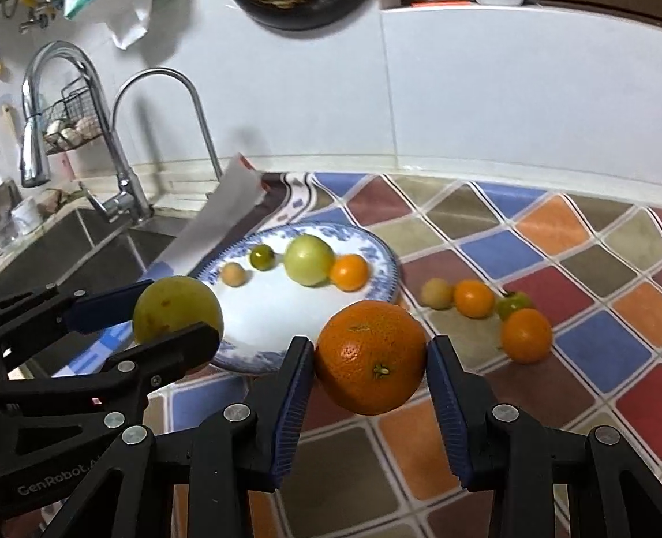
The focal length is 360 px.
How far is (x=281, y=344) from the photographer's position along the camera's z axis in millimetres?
298

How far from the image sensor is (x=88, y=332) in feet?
0.504

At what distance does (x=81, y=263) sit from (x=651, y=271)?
2.870ft

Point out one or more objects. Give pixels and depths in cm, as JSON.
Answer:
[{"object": "sink", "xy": [77, 250], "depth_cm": 62.3}, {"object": "tabletop", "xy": [654, 314], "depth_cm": 22.5}]

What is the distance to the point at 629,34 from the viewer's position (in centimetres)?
20.5

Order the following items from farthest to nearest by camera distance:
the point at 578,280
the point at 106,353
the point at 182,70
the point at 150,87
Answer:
the point at 150,87, the point at 182,70, the point at 106,353, the point at 578,280

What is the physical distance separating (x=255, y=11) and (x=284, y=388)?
44.7 centimetres

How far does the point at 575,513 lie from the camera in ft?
0.165

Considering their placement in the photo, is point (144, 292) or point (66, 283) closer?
point (144, 292)

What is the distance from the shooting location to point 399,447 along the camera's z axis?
0.210 meters

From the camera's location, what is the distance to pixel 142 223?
0.628 metres

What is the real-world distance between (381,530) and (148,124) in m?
0.743

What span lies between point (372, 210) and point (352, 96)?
0.494ft

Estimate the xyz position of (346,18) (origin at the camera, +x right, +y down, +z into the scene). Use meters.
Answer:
(0.010, -0.294, 0.345)

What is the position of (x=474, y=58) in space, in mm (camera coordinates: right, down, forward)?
(151, -229, 314)

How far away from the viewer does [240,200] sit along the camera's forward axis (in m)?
0.494

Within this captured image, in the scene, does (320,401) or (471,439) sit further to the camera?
(320,401)

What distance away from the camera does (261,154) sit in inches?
21.11
